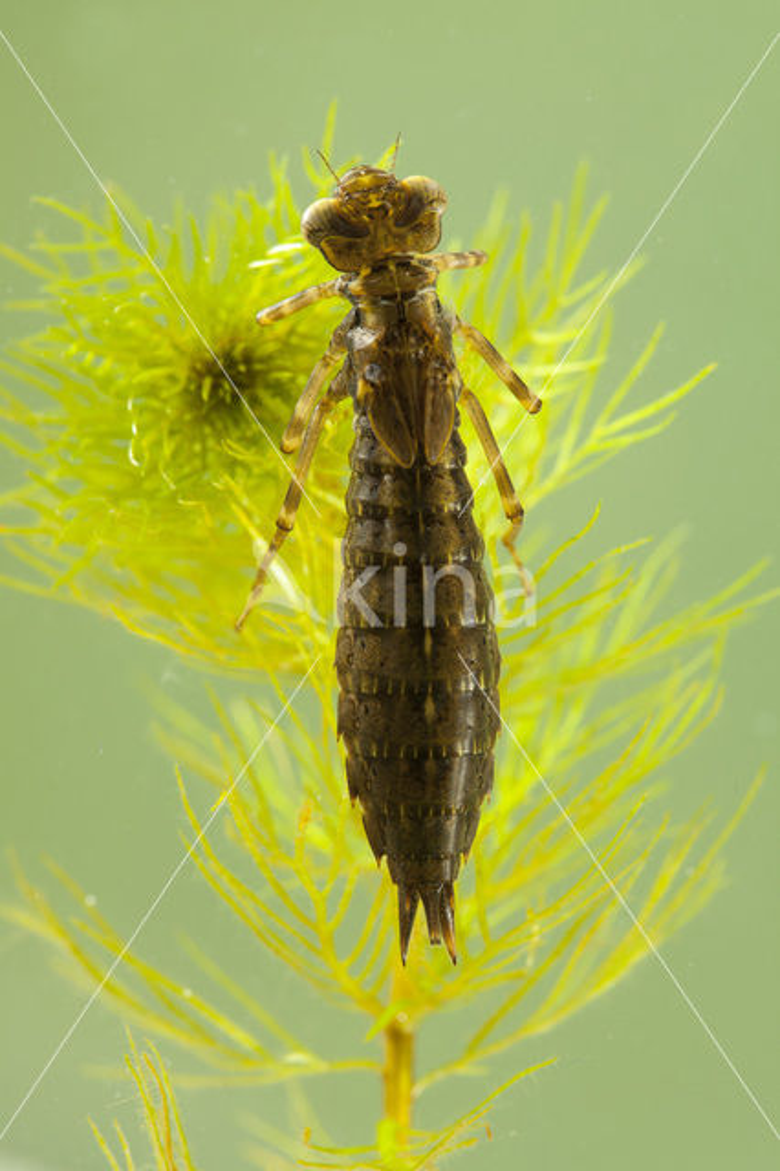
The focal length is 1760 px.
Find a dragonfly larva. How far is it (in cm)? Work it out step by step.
Location: (407, 535)
Opposite edges: (374, 167), (434, 941)
Span in pixels = √((434 - 374)² + (941 - 167)²) = 776 px
True span ≈ 4.1 cm
Distance = focal length · true span / span in pixels = 1760 · 4.1 / 776 = 9.3 cm
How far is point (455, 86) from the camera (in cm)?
11.2
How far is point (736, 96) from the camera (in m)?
0.112
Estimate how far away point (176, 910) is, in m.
0.110
